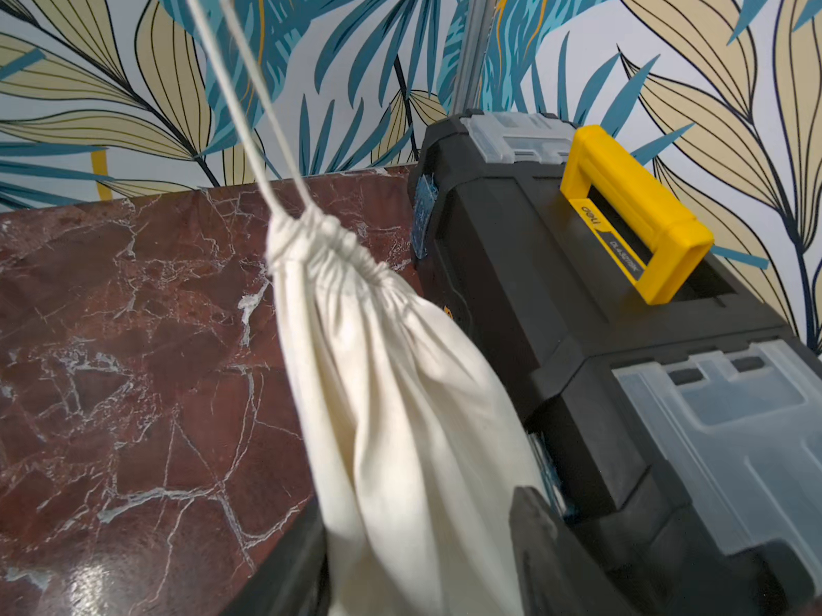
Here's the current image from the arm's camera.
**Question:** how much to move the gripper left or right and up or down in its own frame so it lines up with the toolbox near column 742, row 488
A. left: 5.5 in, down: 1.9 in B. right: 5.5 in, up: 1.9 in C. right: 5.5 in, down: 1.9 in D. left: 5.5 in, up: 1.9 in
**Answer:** C

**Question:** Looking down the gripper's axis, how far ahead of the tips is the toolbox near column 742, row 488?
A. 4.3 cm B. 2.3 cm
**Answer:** A

